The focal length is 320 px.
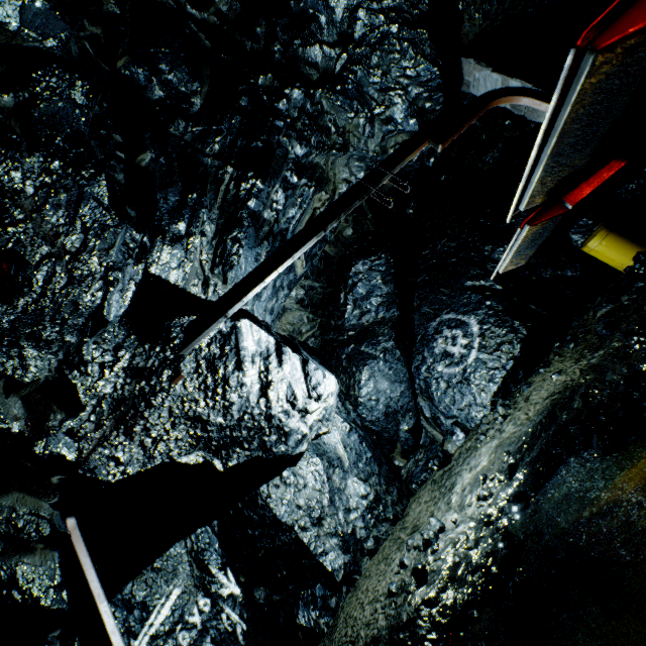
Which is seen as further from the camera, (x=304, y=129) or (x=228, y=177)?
(x=304, y=129)

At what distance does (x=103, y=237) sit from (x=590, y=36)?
2.60m

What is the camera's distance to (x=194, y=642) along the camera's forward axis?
5.33m

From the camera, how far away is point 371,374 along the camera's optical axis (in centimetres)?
988

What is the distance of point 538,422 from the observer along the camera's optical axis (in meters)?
5.73

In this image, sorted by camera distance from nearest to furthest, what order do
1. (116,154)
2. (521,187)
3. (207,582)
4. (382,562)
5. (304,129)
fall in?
(521,187) < (116,154) < (304,129) < (207,582) < (382,562)

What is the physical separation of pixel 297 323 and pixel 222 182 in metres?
5.74

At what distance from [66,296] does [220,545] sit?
21.4ft

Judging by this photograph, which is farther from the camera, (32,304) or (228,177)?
(228,177)

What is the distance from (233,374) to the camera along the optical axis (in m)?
4.15

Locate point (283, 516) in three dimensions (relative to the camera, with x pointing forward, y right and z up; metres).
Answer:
(6.87, -0.85, -4.11)

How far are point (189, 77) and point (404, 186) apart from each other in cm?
704

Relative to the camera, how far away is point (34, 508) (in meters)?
2.19

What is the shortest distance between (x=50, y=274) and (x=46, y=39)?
1.10m

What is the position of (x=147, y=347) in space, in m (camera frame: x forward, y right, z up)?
(3.15, -1.71, -0.24)

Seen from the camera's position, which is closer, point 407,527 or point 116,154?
point 116,154

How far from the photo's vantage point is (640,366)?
4.57 meters

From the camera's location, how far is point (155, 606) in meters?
5.25

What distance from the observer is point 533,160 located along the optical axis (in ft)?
5.94

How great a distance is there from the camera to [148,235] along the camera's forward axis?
274 cm

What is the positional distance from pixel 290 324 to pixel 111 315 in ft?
24.0

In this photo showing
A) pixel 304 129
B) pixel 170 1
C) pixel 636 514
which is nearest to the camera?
pixel 636 514

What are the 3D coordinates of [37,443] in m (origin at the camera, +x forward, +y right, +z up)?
(2.06, -1.82, -0.77)
